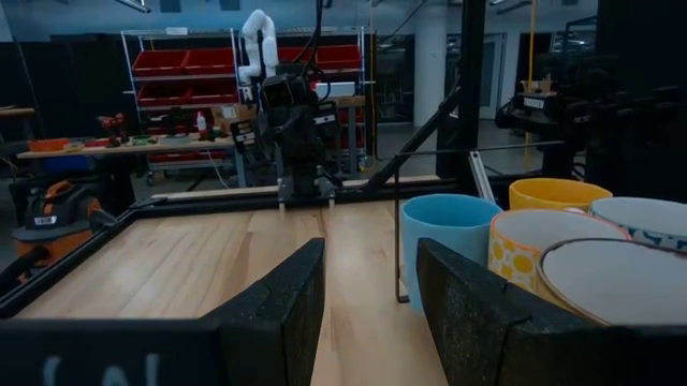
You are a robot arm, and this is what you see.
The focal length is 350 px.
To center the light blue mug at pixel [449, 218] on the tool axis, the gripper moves 3.6 in right and 3.2 in down.
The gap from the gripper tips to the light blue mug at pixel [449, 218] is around 9.9 in.
